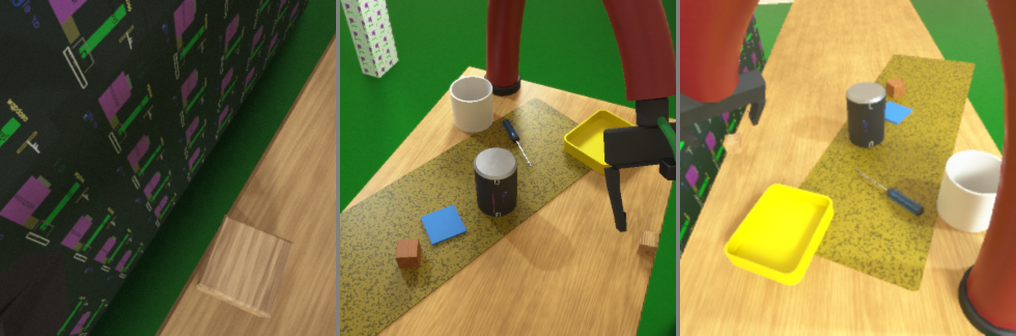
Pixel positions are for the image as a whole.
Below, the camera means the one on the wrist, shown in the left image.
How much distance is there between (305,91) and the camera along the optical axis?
0.617 ft

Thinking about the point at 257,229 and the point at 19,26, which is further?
the point at 19,26

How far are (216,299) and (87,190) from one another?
38.7 cm

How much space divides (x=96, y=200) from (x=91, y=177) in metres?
0.066

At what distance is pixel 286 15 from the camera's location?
1.068m

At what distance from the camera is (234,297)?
0.122 metres

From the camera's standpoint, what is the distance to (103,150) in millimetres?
492

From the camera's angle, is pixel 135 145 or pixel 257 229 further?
pixel 135 145

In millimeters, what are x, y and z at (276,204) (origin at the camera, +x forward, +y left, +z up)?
(164, -54, -18)

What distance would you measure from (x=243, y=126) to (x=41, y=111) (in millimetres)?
865

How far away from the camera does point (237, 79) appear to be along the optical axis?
934mm

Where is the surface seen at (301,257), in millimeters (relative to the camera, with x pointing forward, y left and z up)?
(153, -63, -42)

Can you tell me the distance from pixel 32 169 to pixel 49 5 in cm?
17.0

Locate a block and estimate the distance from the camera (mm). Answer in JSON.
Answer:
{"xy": [245, 267], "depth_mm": 126}

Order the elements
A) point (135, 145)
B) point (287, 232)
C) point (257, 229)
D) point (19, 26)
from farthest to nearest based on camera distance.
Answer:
point (135, 145), point (19, 26), point (287, 232), point (257, 229)

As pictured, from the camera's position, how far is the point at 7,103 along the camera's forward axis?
0.309m

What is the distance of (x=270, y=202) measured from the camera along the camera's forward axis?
0.165 metres

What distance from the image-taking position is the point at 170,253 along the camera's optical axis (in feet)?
3.227
